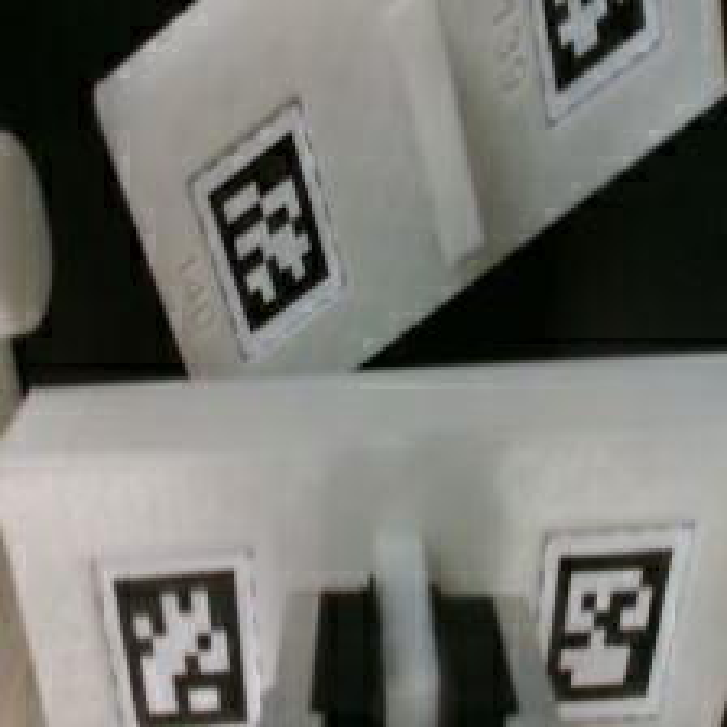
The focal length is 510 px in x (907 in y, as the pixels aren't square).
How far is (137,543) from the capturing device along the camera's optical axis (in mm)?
72

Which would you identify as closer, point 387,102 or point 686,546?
point 686,546

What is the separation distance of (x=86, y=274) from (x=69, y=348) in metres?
0.012

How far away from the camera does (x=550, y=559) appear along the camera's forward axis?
2.99 inches

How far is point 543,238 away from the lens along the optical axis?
12.6 cm

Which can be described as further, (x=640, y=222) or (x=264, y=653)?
(x=640, y=222)

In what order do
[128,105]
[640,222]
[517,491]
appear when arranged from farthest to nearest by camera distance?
[640,222] → [128,105] → [517,491]

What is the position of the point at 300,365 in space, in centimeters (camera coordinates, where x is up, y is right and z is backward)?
(-0.1, -1.6, -12.1)

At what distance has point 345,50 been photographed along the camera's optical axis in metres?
0.107

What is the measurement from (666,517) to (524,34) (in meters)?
0.062

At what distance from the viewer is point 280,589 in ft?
0.247

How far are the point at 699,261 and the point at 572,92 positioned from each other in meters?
0.047

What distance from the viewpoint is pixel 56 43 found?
112 mm

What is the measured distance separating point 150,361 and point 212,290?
26 mm

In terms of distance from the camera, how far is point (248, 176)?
0.111m

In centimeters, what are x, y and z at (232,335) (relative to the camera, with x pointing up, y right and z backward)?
(0.3, -3.1, -11.8)

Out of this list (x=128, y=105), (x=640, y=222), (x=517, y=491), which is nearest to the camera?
(x=517, y=491)

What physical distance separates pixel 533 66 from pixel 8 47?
0.114 metres

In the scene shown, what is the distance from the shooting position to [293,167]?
0.364 feet

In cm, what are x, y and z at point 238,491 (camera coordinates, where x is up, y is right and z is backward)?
(-1.0, -1.8, -7.1)

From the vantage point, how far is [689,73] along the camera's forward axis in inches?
4.43

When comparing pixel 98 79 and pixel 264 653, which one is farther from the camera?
pixel 98 79
